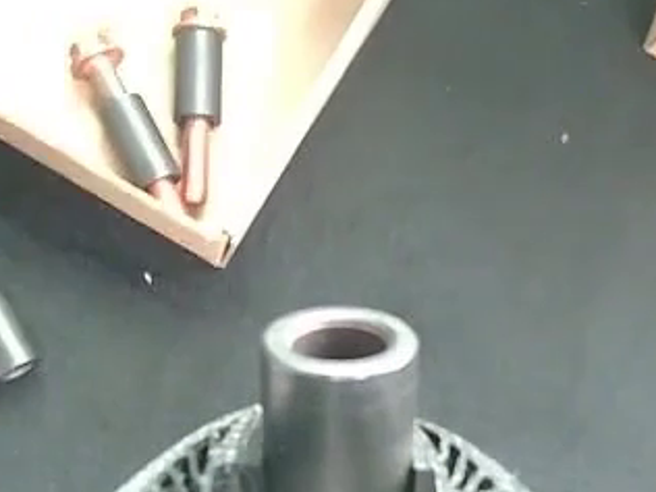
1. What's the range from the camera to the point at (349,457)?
About 11.1 centimetres
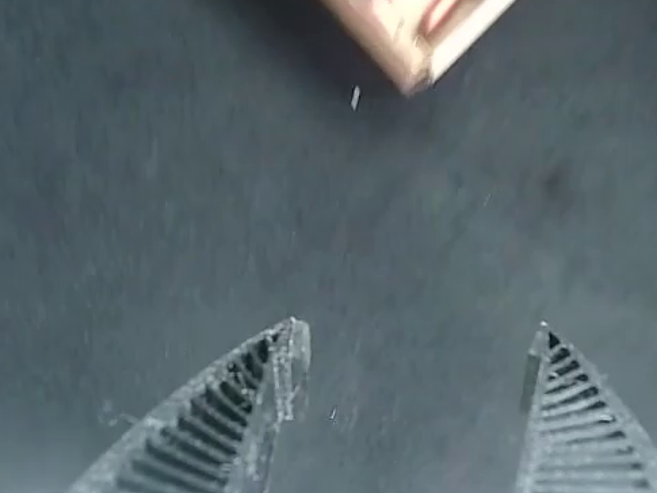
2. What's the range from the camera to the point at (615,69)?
About 26.8 centimetres
